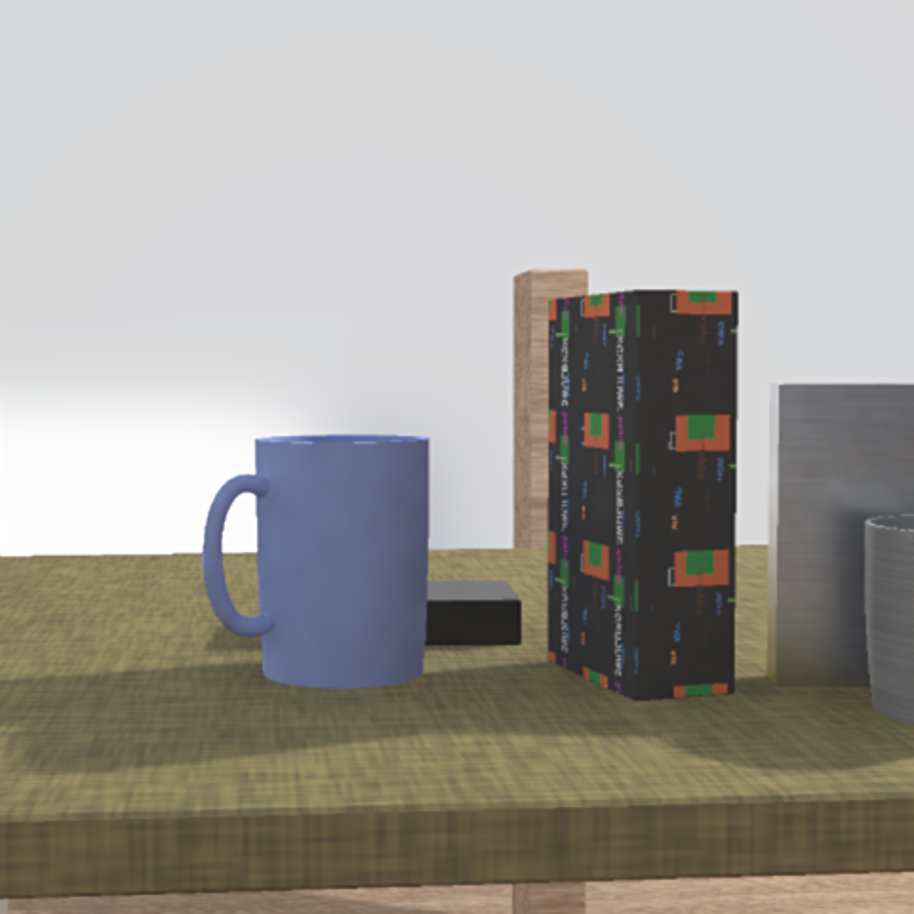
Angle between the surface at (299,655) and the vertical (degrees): 3 degrees
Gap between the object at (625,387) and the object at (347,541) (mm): 66 millimeters
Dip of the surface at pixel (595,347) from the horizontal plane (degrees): 90 degrees
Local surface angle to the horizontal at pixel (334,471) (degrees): 90 degrees
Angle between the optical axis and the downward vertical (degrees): 87 degrees
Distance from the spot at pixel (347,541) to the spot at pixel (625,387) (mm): 150 millimeters
